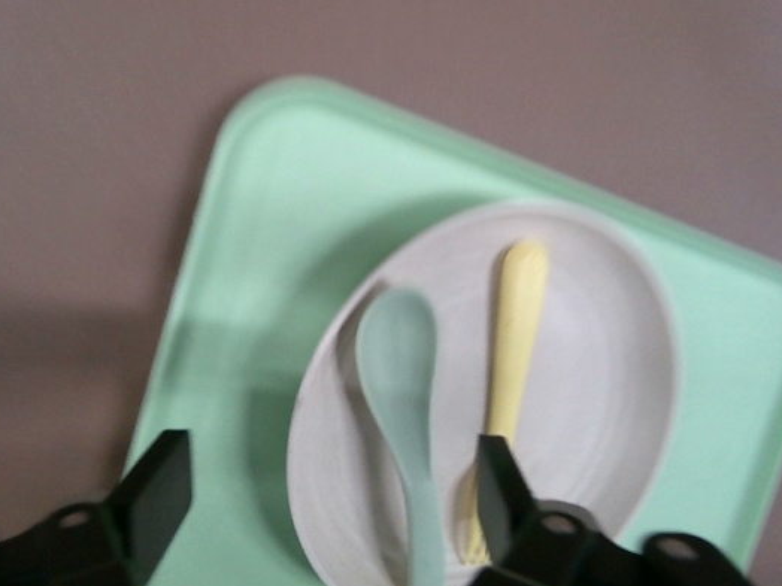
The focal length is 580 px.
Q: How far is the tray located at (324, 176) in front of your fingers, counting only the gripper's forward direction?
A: 2.5 inches
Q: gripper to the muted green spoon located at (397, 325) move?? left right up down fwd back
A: right: 0.8 inches, up: 1.3 inches, forward: 2.1 inches
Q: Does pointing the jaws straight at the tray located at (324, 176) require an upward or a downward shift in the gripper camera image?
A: up
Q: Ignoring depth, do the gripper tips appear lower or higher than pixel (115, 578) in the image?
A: higher
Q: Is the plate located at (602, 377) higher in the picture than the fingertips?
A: yes
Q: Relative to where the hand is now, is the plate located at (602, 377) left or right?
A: right
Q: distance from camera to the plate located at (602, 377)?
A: 10.6 inches
